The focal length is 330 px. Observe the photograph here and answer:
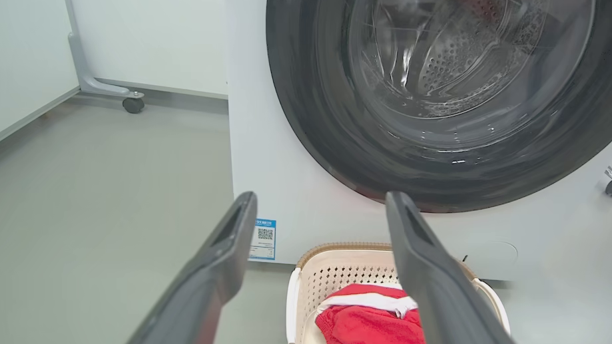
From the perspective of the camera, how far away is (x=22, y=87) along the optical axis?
0.97m

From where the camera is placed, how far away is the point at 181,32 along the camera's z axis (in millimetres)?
1124

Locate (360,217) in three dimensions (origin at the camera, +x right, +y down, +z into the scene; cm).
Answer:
(9.4, 7.8, 54.7)

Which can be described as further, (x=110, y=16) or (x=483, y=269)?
(x=110, y=16)

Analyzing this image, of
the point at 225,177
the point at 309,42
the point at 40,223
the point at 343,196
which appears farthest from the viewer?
the point at 225,177

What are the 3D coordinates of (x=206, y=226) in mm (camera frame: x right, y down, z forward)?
(-225, 125, 742)

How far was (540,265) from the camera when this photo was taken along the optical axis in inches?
29.25

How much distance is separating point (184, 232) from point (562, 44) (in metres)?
0.74

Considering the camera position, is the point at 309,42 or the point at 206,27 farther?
the point at 206,27

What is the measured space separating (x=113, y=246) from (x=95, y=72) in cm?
85.7

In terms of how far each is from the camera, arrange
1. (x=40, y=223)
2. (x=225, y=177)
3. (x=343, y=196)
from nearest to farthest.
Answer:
(x=343, y=196), (x=40, y=223), (x=225, y=177)

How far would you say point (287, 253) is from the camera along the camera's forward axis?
611 mm

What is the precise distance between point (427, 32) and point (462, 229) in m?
0.33

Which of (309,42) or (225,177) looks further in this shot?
(225,177)

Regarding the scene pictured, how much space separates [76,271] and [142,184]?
281 millimetres

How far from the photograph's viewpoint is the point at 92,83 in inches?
48.31

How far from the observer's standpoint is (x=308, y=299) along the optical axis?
1.667 ft

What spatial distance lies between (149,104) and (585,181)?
1.31 meters

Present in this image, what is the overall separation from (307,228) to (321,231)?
0.087 feet

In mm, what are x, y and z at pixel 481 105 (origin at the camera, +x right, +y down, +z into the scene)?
(261, -99, 476)

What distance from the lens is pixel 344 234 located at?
22.55 inches

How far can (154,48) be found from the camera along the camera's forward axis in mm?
1164

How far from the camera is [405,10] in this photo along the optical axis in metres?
0.41
